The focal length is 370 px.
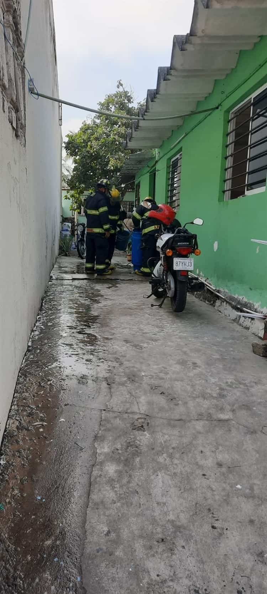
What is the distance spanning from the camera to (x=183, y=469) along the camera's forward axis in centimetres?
174

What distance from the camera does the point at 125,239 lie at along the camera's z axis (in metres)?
8.42

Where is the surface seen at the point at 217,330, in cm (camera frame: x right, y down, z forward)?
(90, 36, 394)

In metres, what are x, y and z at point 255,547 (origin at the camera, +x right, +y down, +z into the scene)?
(0.45, 0.92, 1.35)

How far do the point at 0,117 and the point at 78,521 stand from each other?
6.14 ft

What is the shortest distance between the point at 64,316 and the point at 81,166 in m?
13.2

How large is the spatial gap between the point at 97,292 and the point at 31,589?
4658 mm

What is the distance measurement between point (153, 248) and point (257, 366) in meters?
4.32

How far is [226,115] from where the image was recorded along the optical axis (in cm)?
493

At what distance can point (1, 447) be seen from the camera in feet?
5.94

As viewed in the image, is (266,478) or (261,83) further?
(261,83)

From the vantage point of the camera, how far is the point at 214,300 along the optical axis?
5125mm

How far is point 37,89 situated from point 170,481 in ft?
13.6

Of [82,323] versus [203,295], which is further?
[203,295]

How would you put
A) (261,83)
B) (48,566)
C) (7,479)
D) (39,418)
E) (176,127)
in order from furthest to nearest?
(176,127) → (261,83) → (39,418) → (7,479) → (48,566)

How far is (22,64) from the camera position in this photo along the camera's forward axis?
274 cm

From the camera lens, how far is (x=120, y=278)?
23.7 ft

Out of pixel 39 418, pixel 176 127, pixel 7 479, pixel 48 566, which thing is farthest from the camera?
pixel 176 127

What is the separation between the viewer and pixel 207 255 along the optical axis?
5570mm

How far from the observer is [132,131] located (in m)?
8.10

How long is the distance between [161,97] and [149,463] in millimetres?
5755

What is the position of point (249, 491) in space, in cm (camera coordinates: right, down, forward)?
(51, 85, 161)

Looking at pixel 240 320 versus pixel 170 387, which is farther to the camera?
pixel 240 320
